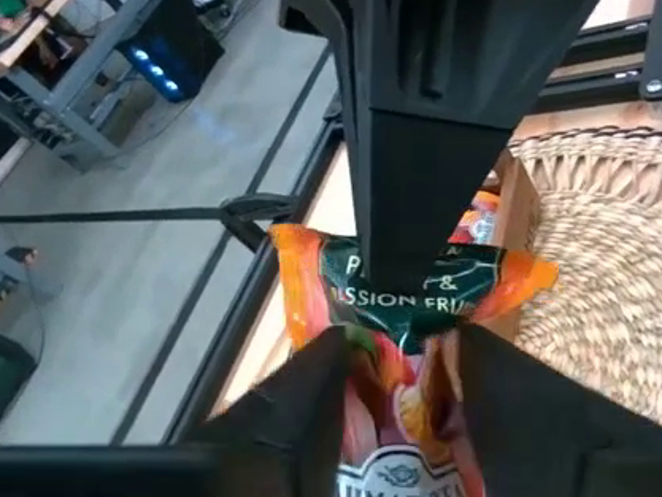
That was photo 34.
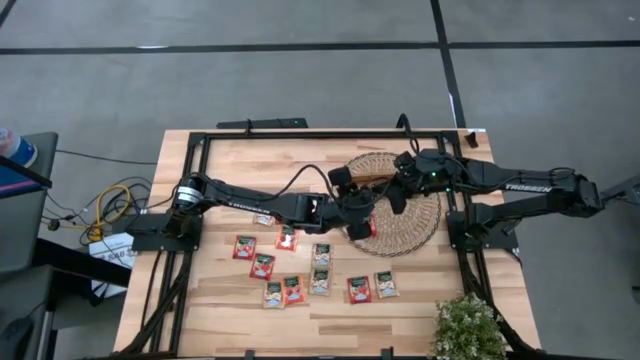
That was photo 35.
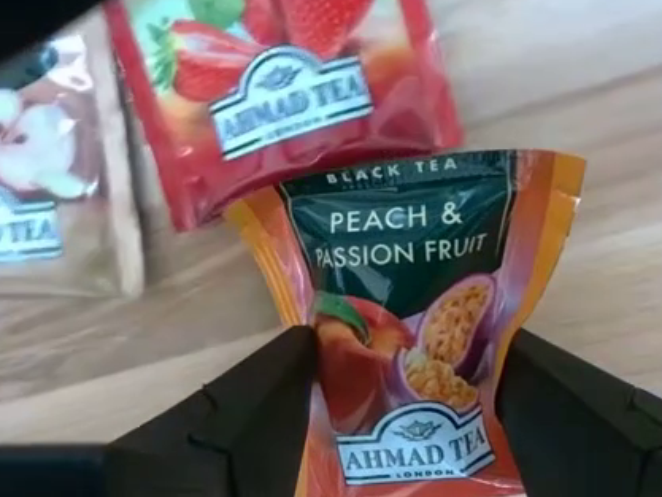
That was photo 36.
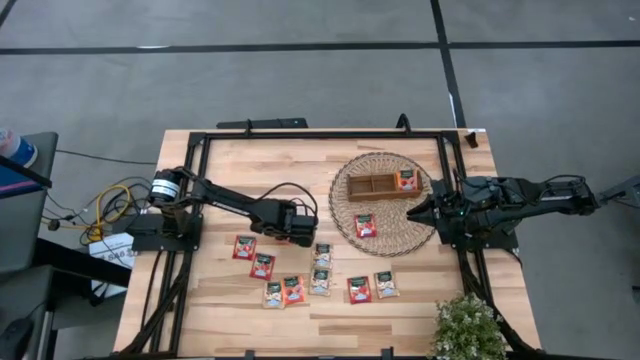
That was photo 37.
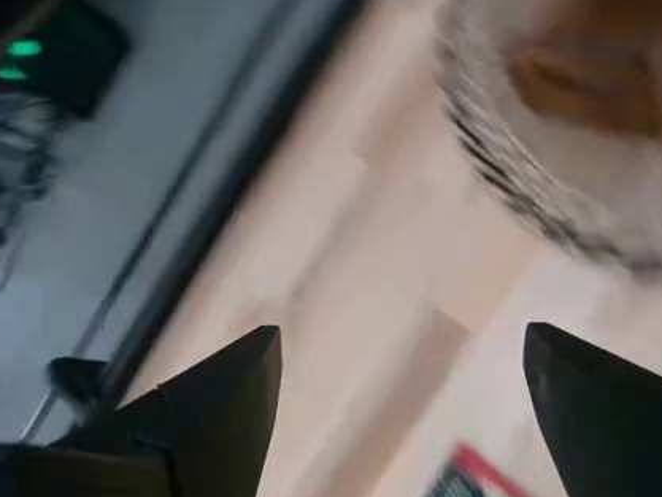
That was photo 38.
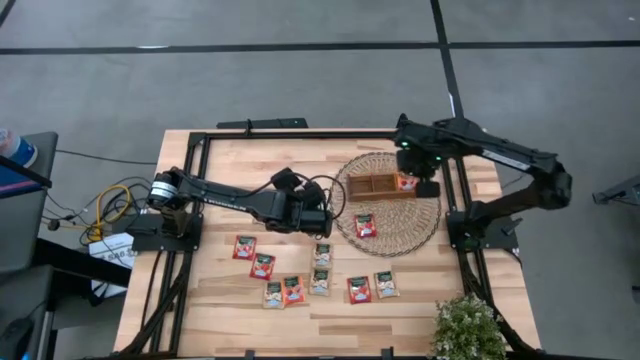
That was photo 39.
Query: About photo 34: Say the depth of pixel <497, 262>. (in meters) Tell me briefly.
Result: The depth is 0.10 m.
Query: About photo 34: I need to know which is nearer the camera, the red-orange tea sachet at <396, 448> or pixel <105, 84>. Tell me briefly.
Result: That would be the red-orange tea sachet at <396, 448>.
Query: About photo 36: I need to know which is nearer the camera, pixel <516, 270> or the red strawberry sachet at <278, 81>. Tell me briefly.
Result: Going with pixel <516, 270>.
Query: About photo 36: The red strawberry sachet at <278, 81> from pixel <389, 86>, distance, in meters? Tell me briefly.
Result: I'd say 0.02 m.
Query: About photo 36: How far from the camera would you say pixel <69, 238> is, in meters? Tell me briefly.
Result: Pixel <69, 238> sits about 0.12 m away.
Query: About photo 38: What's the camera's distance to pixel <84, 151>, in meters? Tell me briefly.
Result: It's 2.48 m away.
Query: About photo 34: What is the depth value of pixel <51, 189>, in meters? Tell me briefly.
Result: The camera is 3.89 m from pixel <51, 189>.
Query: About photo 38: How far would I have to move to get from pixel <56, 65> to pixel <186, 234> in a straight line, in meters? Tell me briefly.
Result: 2.44 m or so.
